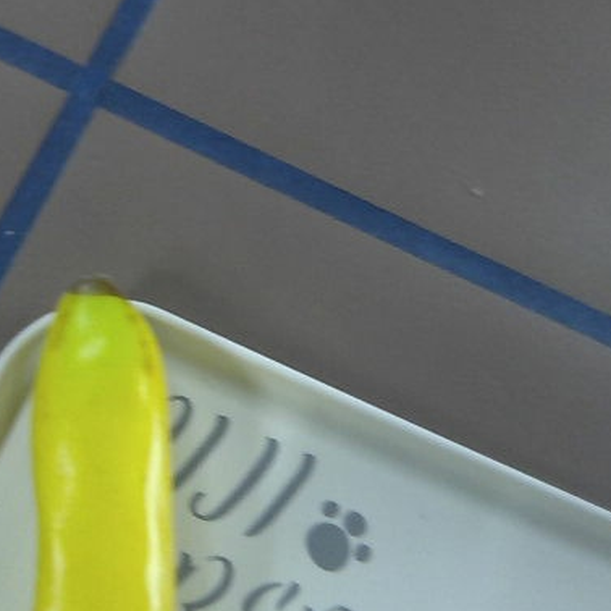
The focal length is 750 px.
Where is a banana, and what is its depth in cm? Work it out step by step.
Position in the image: (101, 446)
Edge pixels: (34, 459), (168, 459)
Size in pixels = 168 - 34 = 134 px
Actual size: about 3.2 cm
Depth = focal length * actual size / size in pixels = 750 * 3.2 / 134 = 17.9 cm
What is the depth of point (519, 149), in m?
0.252
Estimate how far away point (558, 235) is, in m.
0.249
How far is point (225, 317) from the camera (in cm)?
22.9
